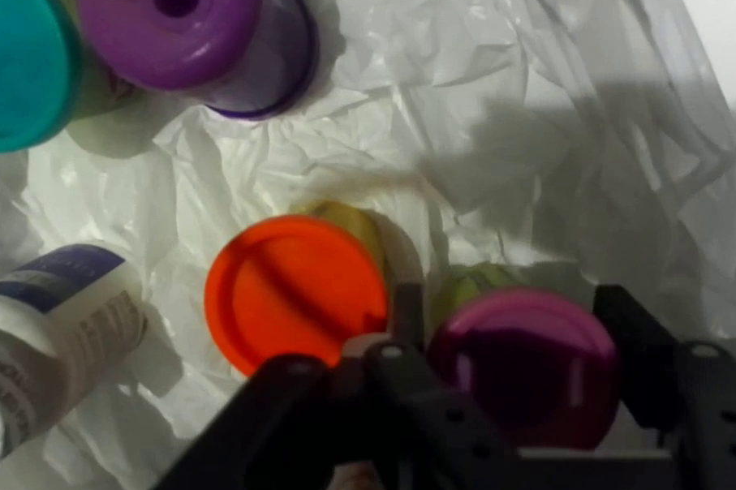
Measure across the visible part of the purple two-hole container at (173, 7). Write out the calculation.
True span ~ 6.5 cm
Opposite edges: (82, 30), (316, 30)
Apparent span = 316 - 82 = 234 px
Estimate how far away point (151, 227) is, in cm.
21.2
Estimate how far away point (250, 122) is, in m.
0.197
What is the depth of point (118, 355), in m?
0.205
